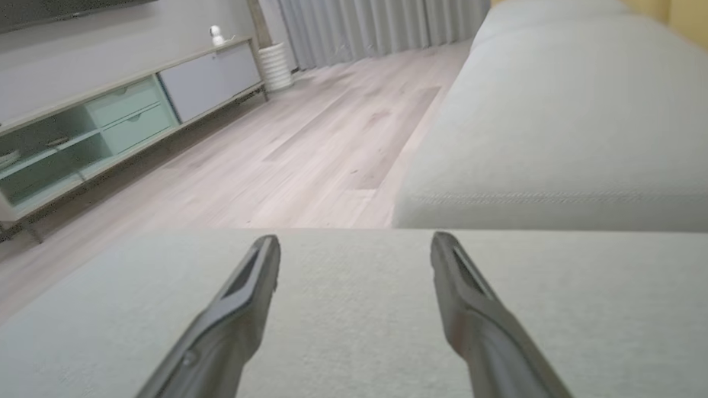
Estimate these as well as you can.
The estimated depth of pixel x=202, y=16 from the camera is 9.4 feet.
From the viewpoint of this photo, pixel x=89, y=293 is 1.5 feet away.
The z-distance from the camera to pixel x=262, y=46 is 10.7 feet.
